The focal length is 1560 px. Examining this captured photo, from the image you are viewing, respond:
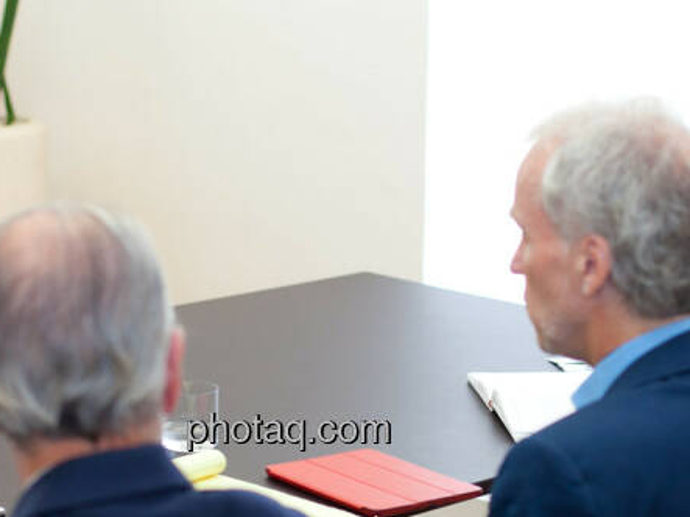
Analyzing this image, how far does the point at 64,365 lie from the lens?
121cm

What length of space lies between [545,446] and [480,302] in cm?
178

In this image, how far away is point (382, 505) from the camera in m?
2.02

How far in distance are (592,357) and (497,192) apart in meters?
2.67

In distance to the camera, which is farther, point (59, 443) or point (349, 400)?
point (349, 400)

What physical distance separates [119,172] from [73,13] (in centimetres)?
57

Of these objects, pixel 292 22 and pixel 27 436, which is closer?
pixel 27 436

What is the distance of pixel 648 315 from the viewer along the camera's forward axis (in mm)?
1564

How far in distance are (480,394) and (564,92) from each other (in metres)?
1.66

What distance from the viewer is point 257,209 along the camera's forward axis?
16.1 ft

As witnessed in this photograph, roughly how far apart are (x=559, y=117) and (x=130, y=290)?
0.62 m

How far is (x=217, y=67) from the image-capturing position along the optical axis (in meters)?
4.94

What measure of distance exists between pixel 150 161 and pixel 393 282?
2.01m

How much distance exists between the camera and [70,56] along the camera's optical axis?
5.44 meters

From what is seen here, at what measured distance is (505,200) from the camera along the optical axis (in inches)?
168

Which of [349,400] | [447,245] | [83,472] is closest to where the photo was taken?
[83,472]

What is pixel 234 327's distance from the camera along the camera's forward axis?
9.84 feet

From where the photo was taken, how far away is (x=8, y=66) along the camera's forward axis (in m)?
5.68

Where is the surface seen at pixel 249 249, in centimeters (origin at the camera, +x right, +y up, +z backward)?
(-30, 3, -495)

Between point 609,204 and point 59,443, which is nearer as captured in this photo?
point 59,443

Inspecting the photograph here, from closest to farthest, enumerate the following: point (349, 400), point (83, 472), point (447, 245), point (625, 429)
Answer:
point (83, 472) < point (625, 429) < point (349, 400) < point (447, 245)

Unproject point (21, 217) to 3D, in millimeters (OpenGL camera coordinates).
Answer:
(-262, 33, -1255)

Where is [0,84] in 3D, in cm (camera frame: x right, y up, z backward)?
(-112, 57, -507)
